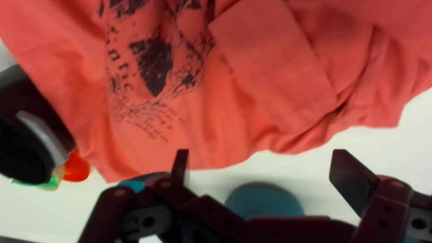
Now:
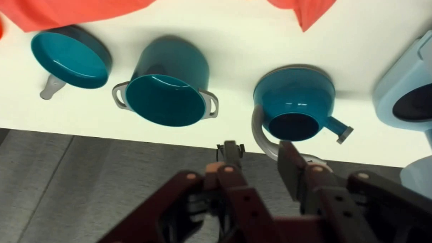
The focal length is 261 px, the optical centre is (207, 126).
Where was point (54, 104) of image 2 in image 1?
hidden
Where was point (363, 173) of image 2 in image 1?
on the gripper
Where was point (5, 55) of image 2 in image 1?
[84, 191]
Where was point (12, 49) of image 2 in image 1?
[92, 187]
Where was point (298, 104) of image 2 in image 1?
out of view
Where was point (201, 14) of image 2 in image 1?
[298, 166]
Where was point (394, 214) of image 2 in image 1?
on the gripper
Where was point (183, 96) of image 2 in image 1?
hidden
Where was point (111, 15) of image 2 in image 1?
[200, 169]
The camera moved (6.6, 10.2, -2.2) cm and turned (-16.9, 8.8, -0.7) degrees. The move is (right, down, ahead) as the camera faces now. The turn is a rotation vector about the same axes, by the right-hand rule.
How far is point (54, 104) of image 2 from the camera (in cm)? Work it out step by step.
Same point in image 1: hidden, so can't triangulate
Estimated depth ≈ 56.6 cm
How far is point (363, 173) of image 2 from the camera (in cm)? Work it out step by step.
Same point in image 1: it moves with the camera, so can't triangulate
Estimated depth ≈ 12.0 cm
